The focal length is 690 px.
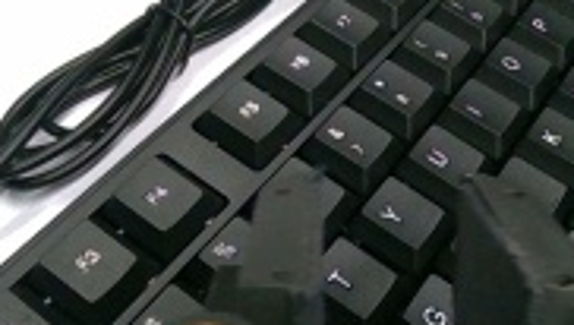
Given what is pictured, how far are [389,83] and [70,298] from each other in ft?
0.280

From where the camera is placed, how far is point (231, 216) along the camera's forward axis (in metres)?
0.143

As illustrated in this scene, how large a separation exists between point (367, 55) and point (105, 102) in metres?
0.065

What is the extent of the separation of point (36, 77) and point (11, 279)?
0.073m

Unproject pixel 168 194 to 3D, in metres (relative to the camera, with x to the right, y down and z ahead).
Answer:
(-0.024, 0.006, 0.140)

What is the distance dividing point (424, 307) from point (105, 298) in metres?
0.060

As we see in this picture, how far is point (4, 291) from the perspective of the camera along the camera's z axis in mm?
127

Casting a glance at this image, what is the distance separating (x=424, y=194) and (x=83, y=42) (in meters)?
0.106

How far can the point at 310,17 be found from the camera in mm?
178

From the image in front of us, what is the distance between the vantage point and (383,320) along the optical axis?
0.132 m

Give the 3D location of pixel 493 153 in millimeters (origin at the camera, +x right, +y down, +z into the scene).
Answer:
(48, -2, 155)

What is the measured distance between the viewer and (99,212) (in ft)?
0.461

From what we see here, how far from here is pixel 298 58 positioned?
0.542 ft

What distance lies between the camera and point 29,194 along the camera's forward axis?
164 mm

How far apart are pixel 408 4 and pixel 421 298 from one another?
0.085 metres

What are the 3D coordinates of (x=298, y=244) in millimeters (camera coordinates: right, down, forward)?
(2, 10, 83)

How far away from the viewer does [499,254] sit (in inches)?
3.23

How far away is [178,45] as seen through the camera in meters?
0.183
